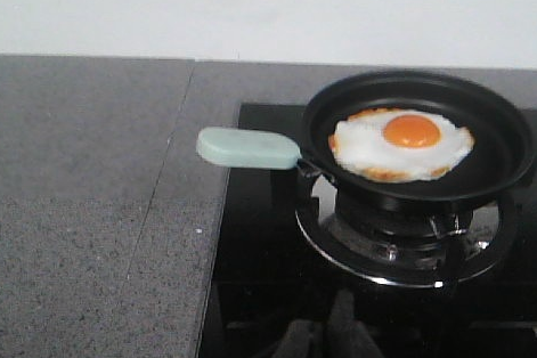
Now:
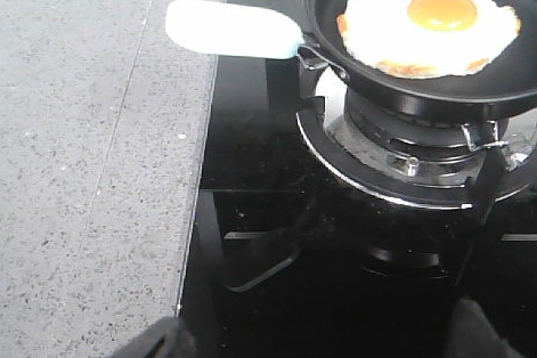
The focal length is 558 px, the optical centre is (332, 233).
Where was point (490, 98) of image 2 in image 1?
[450, 197]
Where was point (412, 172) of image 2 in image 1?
[392, 257]
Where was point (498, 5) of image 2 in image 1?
[457, 126]
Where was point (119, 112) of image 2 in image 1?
[146, 212]
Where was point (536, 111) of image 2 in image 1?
[496, 209]
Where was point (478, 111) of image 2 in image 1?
[441, 207]
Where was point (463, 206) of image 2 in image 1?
[435, 285]
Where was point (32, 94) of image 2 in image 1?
[74, 198]
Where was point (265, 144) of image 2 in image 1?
[268, 236]
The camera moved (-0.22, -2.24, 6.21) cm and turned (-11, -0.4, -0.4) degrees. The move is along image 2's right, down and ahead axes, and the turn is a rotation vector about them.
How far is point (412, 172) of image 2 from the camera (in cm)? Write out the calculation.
Same point in image 1: (392, 257)
Lens distortion: small
With the camera's turn undone = (392, 257) rotated by (11, 0.4, 0.4) degrees = (397, 150)
Disparity in y = 150 − 172 = -22 px
Pixels from centre = 150 − 233 = -83 px
Depth = (focal length × move down − pixels from centre × move ahead) / disparity = (558 × (-2.24) − (-83) × 6.21) / (-22) = (-1249.92 − (-515.43)) / (-22) = -734.49 / (-22) = 33.4 cm
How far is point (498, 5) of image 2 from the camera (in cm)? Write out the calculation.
Same point in image 1: (457, 126)
Lens distortion: small
With the camera's turn undone = (457, 126) rotated by (11, 0.4, 0.4) degrees = (470, 10)
Disparity in x = 470 − 498 = -28 px
Pixels from centre = 470 − 332 = 138 px
Depth = (focal length × move right − pixels from centre × move ahead) / disparity = (558 × (-0.22) − 138 × 6.21) / (-28) = (-122.76 − 856.98) / (-28) = -979.74 / (-28) = 35.0 cm
